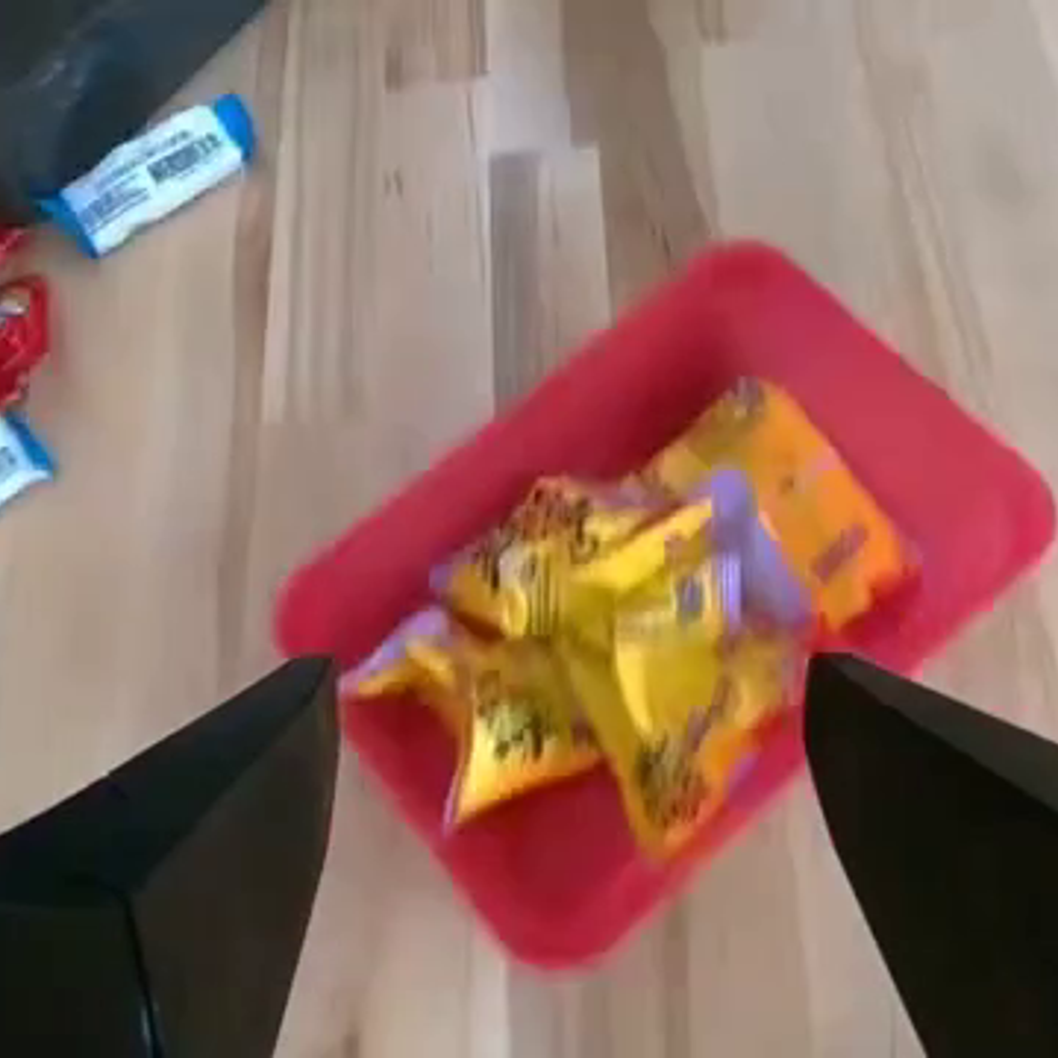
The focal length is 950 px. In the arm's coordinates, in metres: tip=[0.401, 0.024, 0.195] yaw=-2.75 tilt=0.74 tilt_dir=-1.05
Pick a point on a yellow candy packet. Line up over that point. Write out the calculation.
Yellow candy packet: pixel (753, 436)
Where the gripper would land: (603, 823)
Error right in the picture ≈ 0.054 m
Error up in the picture ≈ 0.121 m
Picture right, in the arm's axes = (cos(yaw), sin(yaw)) = (cos(-2.75), sin(-2.75)) = (-0.924, -0.382)
Picture up, in the arm's axes = (-sin(yaw), cos(yaw)) = (0.382, -0.924)
Move = error right × picture right + error up × picture up = 0.054 × (-0.924, -0.382) + 0.121 × (0.382, -0.924) = (-0.004, -0.132) m
Goal = tip + move = (0.401, 0.024) + (-0.004, -0.132) = (0.397, -0.108) m
Distance to move = √((-0.004)² + (-0.132)²) = 0.132 m
Lined up to begin with (within 0.02 m)? 0.132 ≥ 0.02, so no
